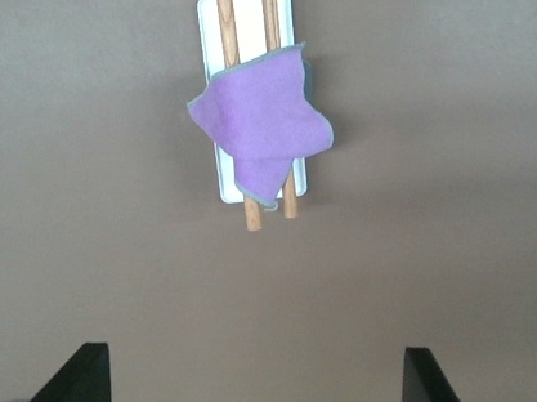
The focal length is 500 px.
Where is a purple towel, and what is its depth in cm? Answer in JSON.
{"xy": [253, 110], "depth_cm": 46.6}
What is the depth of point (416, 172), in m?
0.628
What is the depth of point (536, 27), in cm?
59.9
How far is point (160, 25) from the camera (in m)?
0.572
